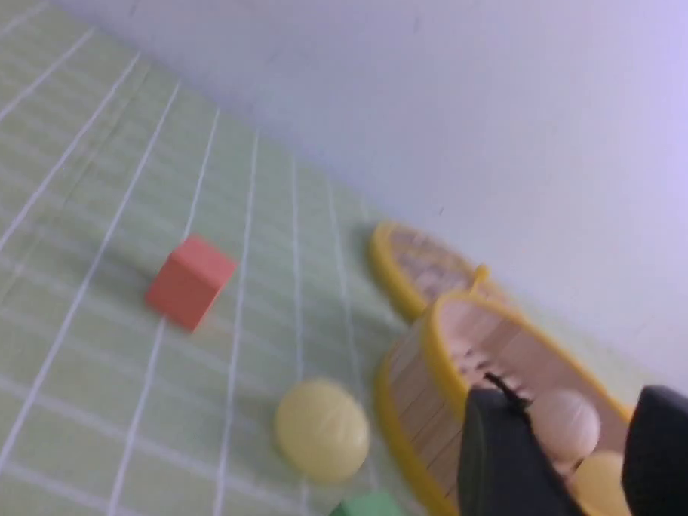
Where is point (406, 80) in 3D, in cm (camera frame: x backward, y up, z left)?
(-71.9, 18.6, -6.5)

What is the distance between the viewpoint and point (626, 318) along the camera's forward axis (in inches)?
35.76

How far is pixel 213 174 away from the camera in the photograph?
54.6cm

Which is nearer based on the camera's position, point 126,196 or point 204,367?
point 204,367

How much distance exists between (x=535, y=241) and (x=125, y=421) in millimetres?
638

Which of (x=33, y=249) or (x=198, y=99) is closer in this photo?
(x=33, y=249)

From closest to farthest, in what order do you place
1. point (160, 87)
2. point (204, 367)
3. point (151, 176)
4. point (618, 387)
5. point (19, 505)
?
point (19, 505), point (204, 367), point (151, 176), point (160, 87), point (618, 387)

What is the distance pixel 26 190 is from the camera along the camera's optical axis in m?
0.380

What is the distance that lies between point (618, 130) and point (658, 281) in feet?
0.740

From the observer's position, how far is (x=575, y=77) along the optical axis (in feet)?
2.404

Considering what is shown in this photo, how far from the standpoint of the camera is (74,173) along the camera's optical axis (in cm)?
42.1

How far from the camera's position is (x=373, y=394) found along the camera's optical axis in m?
0.445

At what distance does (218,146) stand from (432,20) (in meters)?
0.258

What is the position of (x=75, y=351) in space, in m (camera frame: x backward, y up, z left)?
(-0.314, -0.044, 0.126)

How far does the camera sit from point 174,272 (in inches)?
14.38

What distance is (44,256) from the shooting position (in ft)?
1.145

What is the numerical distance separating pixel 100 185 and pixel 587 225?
0.601 m

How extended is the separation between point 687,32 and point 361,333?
0.489m

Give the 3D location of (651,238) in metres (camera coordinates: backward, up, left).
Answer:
(-0.847, 0.023, -0.370)

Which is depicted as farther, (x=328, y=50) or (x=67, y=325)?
(x=328, y=50)

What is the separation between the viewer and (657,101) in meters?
0.755

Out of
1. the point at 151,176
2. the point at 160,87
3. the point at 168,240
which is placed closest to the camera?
the point at 168,240
